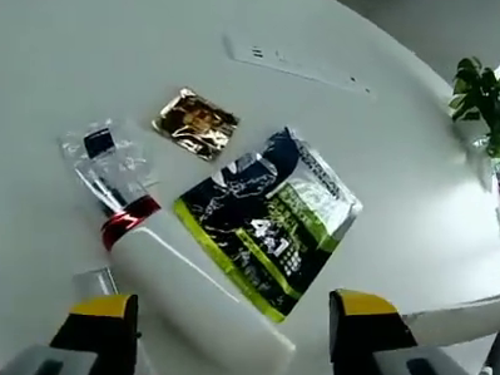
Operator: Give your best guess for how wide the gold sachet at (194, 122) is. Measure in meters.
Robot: 0.063 meters.
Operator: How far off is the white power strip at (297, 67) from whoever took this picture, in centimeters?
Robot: 35.0 centimeters.
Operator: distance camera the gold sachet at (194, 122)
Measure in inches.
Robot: 8.9 inches.
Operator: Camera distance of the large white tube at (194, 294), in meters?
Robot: 0.124 meters.
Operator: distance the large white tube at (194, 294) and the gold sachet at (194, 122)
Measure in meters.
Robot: 0.147 meters.
